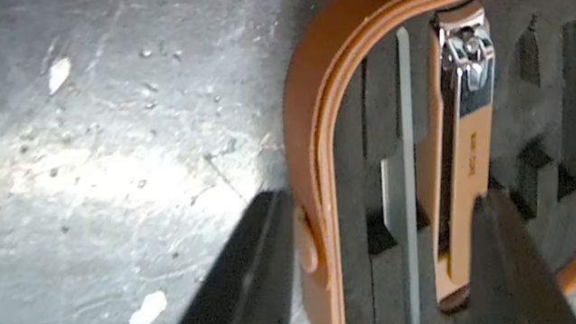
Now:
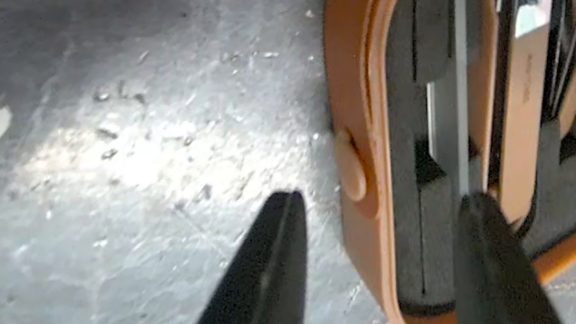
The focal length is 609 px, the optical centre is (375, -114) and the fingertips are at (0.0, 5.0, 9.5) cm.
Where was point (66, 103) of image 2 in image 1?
[116, 57]
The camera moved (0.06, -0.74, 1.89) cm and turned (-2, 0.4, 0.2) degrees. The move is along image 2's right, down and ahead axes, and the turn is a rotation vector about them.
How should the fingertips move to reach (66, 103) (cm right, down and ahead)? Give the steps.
In image 1: (116, 57)
Lens distortion: small
With the camera's turn undone = (116, 57) rotated by (2, -0.4, -0.2) degrees = (114, 36)
Parallax in y = 36 − 103 = -67 px
Pixels from centre = 36 − (-114) = 150 px
Depth = (focal length × move down − pixels from centre × move ahead) / parallax = (609 × (-0.74) − 150 × 1.89) / (-67) = (-450.66 − 283.5) / (-67) = -734.16 / (-67) = 11.0 cm
Right of the camera ≈ -5.6 cm
Down from the camera ≈ 3.7 cm
Offset = (right, down, depth) − fingertips = (-5.6, 3.7, 11.0) − (0.0, 5.0, 9.5) = (-5.6, -1.3, 1.5) cm
Between the fingers? no
